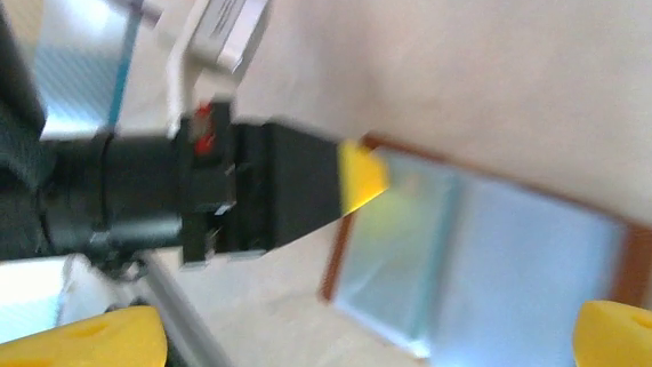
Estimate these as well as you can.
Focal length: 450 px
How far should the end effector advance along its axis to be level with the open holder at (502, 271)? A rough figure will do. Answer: 3 in.
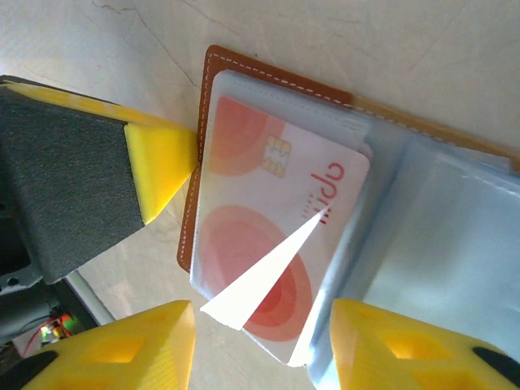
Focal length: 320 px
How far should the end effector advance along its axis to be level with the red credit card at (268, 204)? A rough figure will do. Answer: 1 in.
